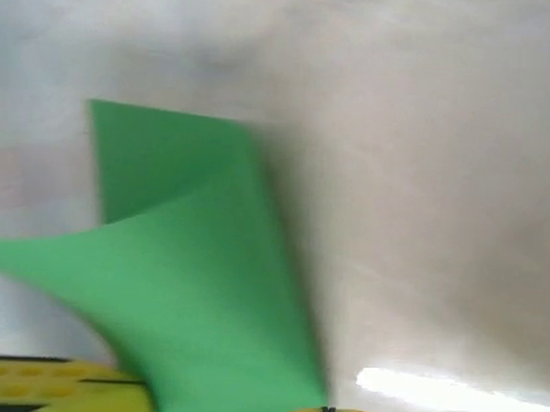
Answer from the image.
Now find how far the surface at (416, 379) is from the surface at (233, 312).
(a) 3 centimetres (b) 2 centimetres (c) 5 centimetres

c

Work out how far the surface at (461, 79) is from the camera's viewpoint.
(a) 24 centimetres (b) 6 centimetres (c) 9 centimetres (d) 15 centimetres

c

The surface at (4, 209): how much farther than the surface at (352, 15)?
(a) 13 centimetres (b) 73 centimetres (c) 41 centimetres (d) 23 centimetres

a

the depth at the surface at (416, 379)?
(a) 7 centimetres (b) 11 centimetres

b

